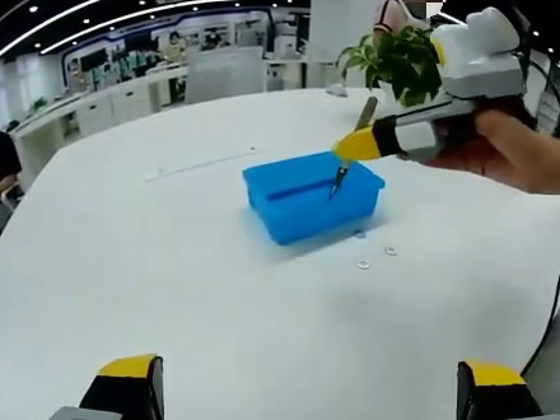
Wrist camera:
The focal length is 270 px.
Compute the depth of the spot at pixel [162, 73] in camera coordinates. No need to be exact.
2330 millimeters
Farther one, the spot at pixel [537, 197] or the spot at pixel [320, 302]?
the spot at pixel [537, 197]
What's the distance to the spot at pixel [295, 284] from the camera position? No need to be exact.
286 millimeters
From this vantage point, how far off is the spot at pixel [427, 149]? No need to be exact.
192 millimeters
How far off is the spot at pixel [250, 382] from whoever took this picture? No need to be exact.
199 millimeters
